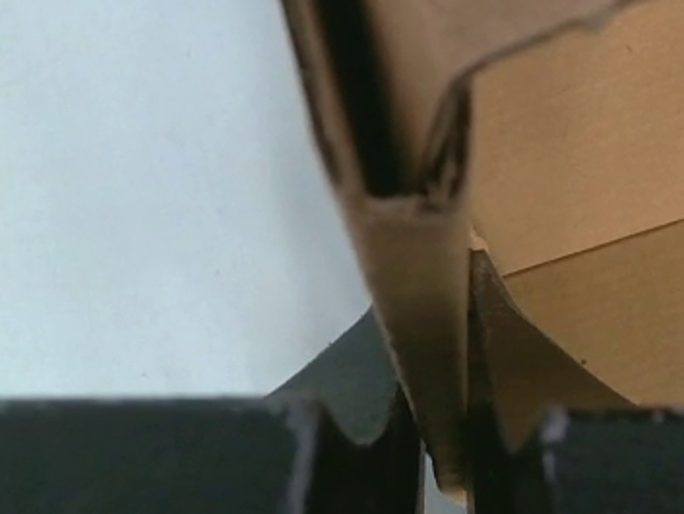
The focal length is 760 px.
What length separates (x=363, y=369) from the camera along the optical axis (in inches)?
3.53

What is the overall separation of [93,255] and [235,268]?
0.148 ft

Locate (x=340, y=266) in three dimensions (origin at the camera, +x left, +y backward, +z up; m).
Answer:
(0.000, -0.237, -0.003)

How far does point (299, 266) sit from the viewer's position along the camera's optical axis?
0.239 metres

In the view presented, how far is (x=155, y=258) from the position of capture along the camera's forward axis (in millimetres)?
246

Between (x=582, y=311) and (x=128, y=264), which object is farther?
(x=128, y=264)

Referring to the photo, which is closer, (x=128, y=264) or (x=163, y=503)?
(x=163, y=503)

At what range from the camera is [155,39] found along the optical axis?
23.7 cm

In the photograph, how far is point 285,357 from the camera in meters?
0.243

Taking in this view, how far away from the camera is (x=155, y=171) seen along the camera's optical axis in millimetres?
243

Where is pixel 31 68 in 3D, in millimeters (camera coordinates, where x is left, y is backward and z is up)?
(96, -245, 59)

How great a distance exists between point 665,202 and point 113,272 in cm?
17.1

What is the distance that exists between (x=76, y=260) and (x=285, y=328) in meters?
0.069

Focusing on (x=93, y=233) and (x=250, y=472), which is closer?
(x=250, y=472)

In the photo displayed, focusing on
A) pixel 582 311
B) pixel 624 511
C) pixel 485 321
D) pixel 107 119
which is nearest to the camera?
pixel 624 511

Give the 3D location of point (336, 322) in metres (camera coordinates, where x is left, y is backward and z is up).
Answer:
(0.001, -0.239, -0.020)

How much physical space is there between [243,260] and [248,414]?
0.684 ft

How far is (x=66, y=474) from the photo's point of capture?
34mm

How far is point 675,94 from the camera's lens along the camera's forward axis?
196 mm

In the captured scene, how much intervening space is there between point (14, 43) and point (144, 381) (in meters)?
0.113

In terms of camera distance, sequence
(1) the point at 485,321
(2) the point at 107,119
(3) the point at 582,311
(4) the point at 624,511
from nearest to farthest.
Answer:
1. (4) the point at 624,511
2. (1) the point at 485,321
3. (3) the point at 582,311
4. (2) the point at 107,119

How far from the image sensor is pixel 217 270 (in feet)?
0.799

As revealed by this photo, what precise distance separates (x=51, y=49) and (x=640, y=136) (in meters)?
0.182
